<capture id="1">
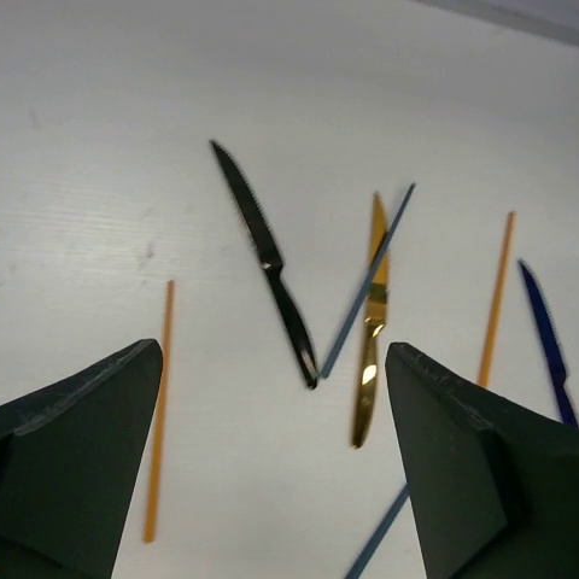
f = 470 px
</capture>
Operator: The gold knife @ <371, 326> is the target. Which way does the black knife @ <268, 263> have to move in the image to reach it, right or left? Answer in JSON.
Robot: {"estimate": "right"}
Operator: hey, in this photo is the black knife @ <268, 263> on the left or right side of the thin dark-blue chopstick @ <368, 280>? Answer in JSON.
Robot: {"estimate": "left"}
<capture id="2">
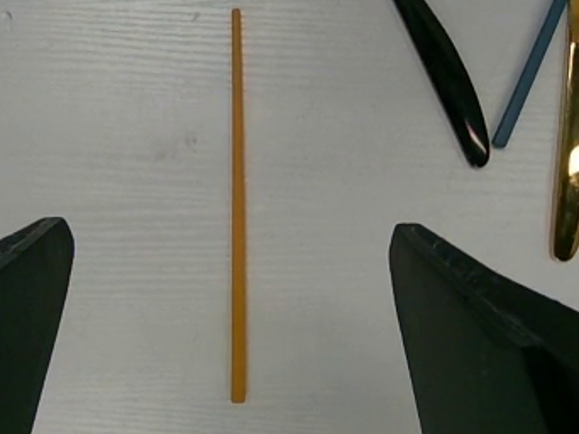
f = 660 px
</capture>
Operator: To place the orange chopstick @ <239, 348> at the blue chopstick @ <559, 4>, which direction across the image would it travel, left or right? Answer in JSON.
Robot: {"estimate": "right"}
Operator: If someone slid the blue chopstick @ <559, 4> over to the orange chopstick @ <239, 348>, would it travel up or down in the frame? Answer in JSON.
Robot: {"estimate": "down"}
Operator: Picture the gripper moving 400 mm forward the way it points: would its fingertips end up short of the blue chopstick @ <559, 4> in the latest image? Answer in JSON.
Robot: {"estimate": false}
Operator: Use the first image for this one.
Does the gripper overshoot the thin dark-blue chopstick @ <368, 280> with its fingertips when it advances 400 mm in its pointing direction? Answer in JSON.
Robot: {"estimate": true}
